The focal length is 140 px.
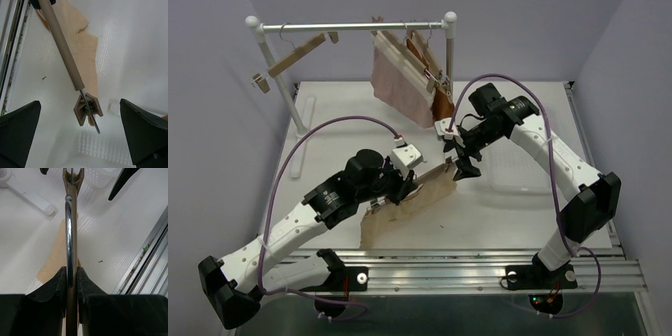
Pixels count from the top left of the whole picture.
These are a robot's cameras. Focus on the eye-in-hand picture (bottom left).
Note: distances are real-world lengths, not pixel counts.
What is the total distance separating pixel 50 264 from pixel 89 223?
156mm

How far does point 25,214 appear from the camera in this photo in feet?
1.237

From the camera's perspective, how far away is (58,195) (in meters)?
0.399

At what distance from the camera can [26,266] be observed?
349 millimetres

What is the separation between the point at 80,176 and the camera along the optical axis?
0.566 ft

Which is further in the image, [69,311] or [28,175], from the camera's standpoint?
[28,175]

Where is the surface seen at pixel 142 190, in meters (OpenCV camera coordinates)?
(0.182, -0.192, 0.433)

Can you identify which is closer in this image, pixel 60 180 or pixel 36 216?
pixel 36 216

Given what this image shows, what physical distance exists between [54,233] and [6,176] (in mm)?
203

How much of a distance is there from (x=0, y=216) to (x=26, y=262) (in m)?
0.152

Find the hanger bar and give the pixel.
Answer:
(71, 224)

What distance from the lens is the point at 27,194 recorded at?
37.0 centimetres

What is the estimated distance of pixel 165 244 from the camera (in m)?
0.403

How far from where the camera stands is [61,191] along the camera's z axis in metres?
0.402

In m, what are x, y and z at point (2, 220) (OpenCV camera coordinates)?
(-0.224, -0.086, 0.367)

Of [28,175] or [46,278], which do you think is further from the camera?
[28,175]

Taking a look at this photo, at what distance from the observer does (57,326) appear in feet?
0.243

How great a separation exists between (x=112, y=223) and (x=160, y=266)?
18.1 cm
